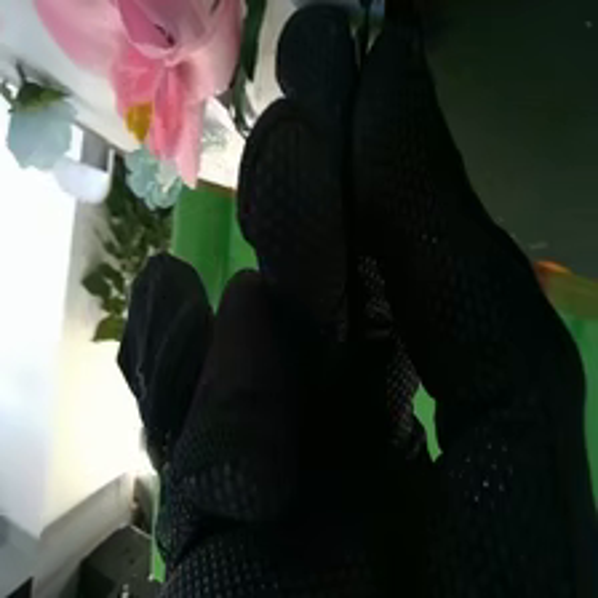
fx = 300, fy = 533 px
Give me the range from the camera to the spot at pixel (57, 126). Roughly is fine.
Roughly 0.2 meters

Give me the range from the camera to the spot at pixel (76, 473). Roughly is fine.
Roughly 2.6 meters

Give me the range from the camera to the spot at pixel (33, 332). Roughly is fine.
Roughly 2.3 meters

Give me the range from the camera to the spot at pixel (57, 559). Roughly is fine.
Roughly 2.5 meters

